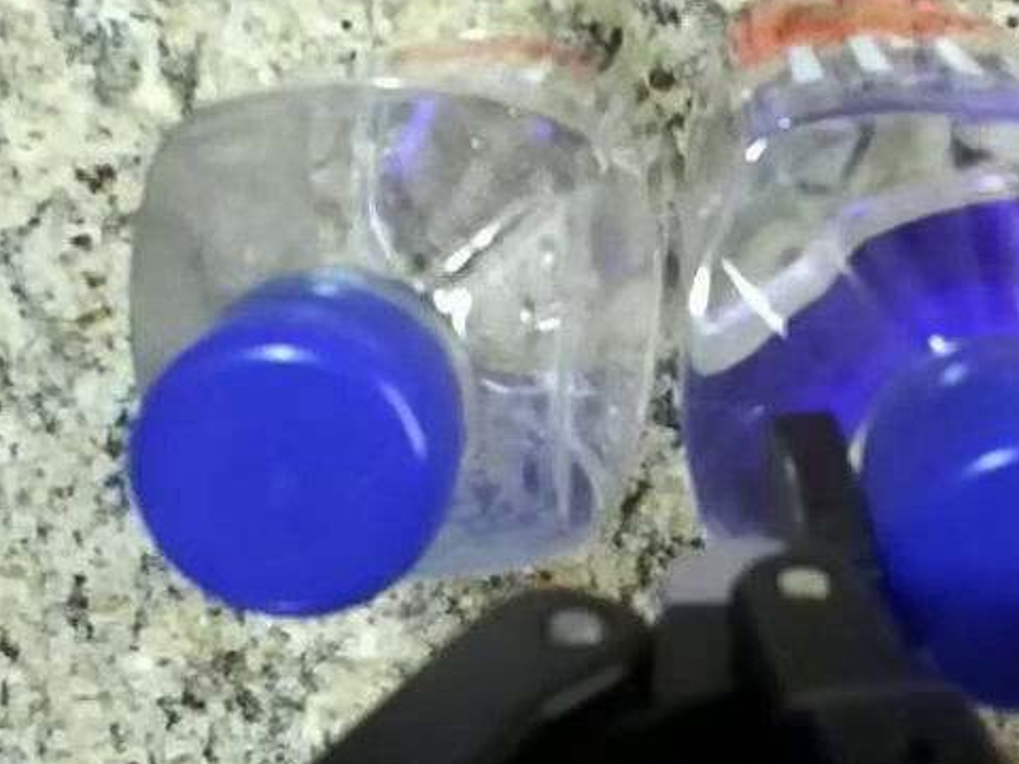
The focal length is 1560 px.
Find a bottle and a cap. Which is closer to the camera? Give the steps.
Bottle: pixel (400, 228), depth: about 16.6 cm
Cap: pixel (296, 429), depth: about 13.7 cm
Depths: 13.7 < 16.6
Answer: cap
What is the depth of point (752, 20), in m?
0.280
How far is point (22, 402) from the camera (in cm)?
32.9
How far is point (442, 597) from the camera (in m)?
0.343
